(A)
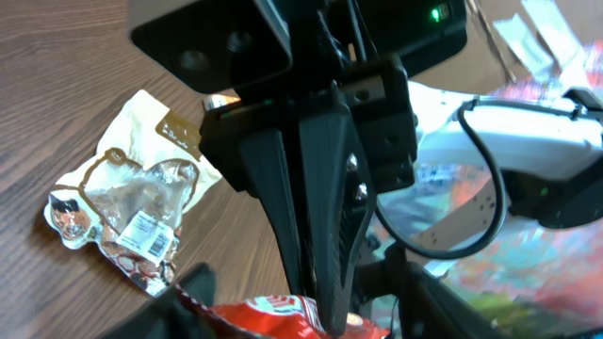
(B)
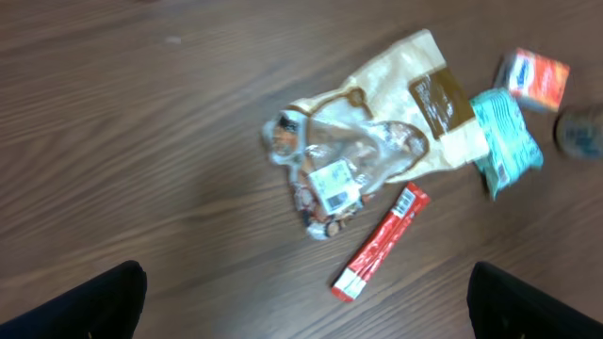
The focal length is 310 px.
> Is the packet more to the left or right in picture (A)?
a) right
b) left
b
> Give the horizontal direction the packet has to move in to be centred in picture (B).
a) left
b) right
a
